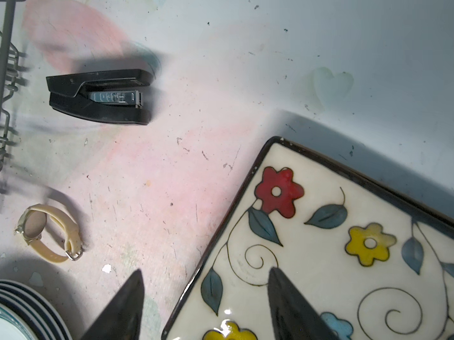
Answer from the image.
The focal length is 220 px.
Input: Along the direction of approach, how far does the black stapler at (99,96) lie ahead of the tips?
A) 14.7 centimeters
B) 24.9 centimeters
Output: A
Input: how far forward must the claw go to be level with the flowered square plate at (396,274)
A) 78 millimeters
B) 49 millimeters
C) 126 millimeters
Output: B
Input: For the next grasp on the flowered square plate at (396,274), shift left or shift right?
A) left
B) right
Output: B
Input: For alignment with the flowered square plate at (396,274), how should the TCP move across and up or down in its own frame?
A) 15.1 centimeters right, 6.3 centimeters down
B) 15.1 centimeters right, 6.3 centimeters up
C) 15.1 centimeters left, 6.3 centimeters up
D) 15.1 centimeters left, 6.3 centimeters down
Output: A
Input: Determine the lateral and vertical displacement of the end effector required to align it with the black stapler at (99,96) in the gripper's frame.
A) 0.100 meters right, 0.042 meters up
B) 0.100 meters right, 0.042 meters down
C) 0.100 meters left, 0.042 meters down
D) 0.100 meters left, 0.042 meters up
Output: D
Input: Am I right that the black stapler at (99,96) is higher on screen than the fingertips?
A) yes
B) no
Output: A
